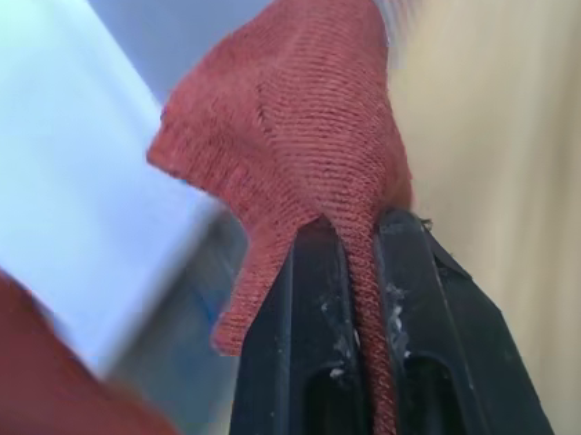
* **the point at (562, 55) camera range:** 33.6 centimetres.
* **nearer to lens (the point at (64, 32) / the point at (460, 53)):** The point at (460, 53).
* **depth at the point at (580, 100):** 30.6 centimetres.
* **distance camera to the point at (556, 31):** 35.2 centimetres.
